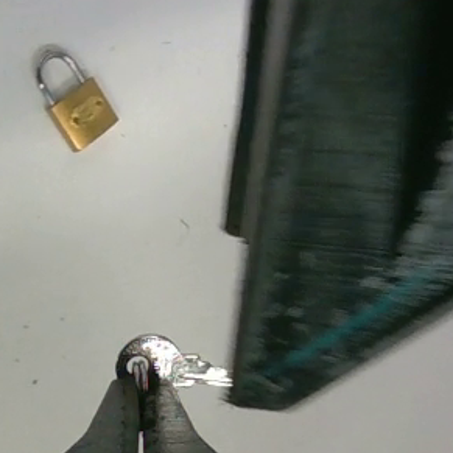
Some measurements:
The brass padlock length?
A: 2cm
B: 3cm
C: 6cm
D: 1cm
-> C
